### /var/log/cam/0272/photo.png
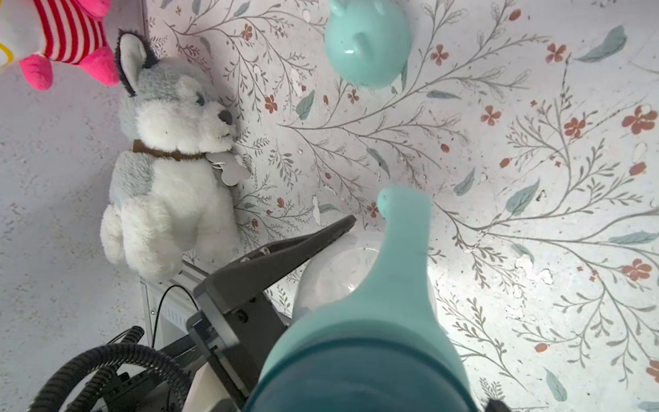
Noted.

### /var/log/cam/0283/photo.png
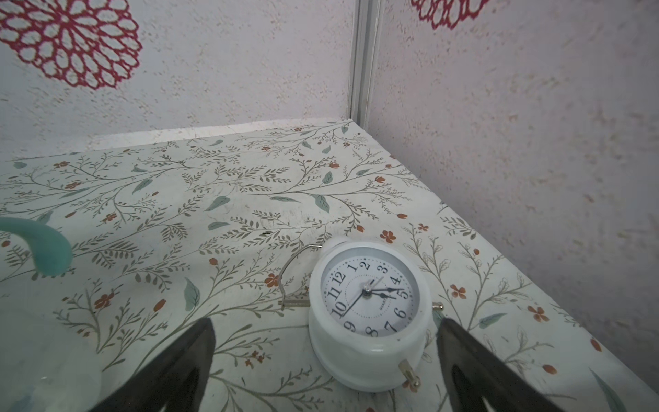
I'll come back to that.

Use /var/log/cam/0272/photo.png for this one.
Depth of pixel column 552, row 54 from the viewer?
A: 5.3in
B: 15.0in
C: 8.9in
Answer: C
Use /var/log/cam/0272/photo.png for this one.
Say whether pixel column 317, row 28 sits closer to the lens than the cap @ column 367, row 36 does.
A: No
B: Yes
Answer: A
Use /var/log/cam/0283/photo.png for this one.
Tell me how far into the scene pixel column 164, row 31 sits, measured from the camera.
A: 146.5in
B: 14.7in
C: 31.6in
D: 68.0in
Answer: B
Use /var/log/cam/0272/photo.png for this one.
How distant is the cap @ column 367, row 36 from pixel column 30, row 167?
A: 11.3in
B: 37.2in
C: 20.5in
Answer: C
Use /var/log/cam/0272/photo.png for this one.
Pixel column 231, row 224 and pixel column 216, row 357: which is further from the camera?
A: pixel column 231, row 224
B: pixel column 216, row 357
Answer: A
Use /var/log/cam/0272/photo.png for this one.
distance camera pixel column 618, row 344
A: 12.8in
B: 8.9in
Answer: B
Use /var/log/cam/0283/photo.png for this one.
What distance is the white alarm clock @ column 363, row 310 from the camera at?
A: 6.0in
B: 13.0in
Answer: A
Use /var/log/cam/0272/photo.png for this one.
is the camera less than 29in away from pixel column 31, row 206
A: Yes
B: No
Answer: A
